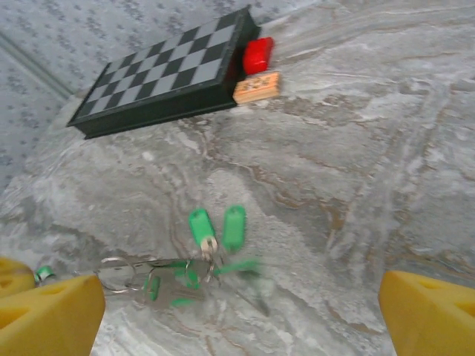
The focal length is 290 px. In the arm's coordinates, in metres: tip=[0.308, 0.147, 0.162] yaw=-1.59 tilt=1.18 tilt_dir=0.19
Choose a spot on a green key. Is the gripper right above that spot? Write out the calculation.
Green key: pixel (234, 215)
Spot straight below the gripper: (343, 351)
Gap right in the picture ≈ -0.076 m
Gap up in the picture ≈ 0.127 m
Picture right, in the arm's axes = (cos(yaw), sin(yaw)) = (cos(-1.59), sin(-1.59)) = (-0.019, -1.000)
Picture up, in the arm's axes = (-sin(yaw), cos(yaw)) = (1.000, -0.019)
Move = gap right × picture right + gap up × picture up = -0.076 × (-0.019, -1.000) + 0.127 × (1.000, -0.019) = (0.128, 0.074) m
Goal = tip + move = (0.308, 0.147) + (0.128, 0.074) = (0.436, 0.221) m
Distance to move = √(0.128² + 0.074²) = 0.148 m
Lined up (within 0.02 m)? 0.148 ≥ 0.02, so no
